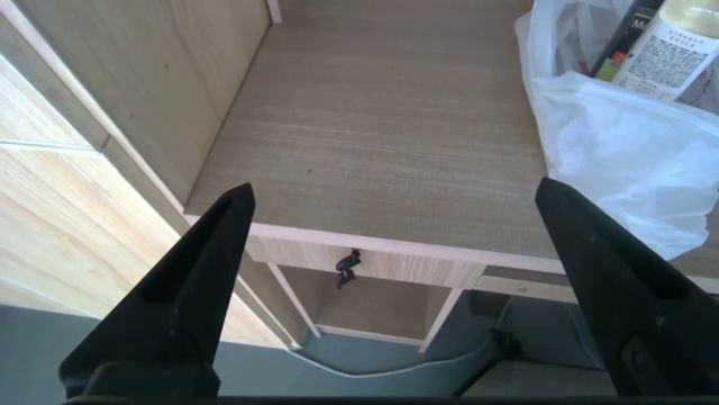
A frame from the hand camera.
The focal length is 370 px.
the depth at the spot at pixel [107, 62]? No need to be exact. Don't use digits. Twenty-seven centimetres
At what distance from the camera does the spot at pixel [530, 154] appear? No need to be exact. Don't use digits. Forty-one centimetres
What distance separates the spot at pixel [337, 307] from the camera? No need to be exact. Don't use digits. Ninety-four centimetres
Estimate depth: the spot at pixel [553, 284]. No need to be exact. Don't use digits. Forty-three centimetres
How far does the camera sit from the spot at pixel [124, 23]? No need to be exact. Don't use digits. Twenty-eight centimetres
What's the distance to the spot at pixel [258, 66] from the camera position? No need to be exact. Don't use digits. Fifty centimetres
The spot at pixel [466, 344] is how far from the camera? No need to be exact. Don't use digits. One hundred centimetres
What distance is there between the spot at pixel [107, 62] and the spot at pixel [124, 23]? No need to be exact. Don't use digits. Four centimetres
